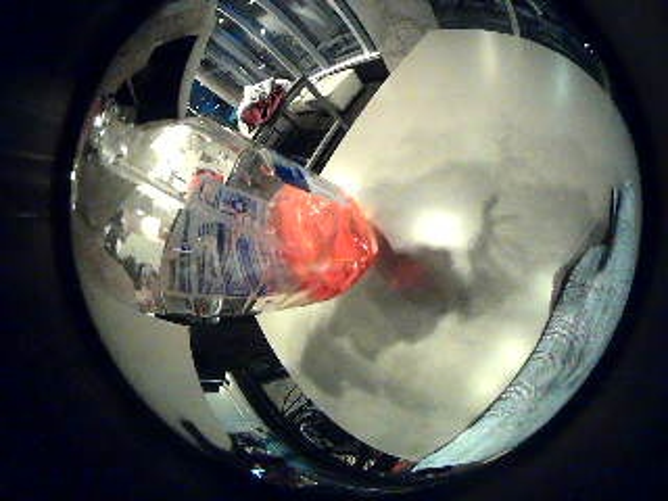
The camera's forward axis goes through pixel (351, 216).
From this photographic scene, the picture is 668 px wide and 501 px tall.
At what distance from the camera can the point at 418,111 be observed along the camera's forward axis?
0.684ft

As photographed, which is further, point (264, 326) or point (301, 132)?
point (301, 132)

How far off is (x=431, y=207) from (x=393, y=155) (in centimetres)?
8.9

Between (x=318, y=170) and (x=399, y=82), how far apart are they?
1.19 meters

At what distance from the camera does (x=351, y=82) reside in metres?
1.41

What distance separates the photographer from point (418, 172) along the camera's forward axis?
0.17 metres

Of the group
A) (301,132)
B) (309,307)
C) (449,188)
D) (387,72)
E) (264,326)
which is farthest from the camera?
(301,132)

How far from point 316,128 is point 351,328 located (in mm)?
2028

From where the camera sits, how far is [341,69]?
1721mm

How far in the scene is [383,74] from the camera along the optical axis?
4.796 ft

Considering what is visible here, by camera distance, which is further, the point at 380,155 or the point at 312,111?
the point at 312,111

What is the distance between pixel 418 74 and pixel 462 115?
0.18 meters

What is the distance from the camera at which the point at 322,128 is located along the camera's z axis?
1.68 metres

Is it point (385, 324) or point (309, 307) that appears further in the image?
point (309, 307)

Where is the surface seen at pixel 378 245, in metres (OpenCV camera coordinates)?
(0.024, 0.038, 0.161)

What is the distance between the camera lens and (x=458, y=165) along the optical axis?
0.15 meters

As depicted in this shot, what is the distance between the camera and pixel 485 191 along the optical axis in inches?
4.91

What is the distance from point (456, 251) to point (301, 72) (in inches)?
156.78

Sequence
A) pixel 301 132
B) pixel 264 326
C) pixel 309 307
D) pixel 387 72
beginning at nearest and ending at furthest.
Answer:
pixel 309 307
pixel 264 326
pixel 387 72
pixel 301 132

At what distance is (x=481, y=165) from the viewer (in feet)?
0.44

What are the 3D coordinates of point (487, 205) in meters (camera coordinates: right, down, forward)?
(0.122, -0.003, 0.119)

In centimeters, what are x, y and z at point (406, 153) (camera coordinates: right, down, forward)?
(6.4, -7.1, 19.0)

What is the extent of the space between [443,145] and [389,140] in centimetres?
7.7
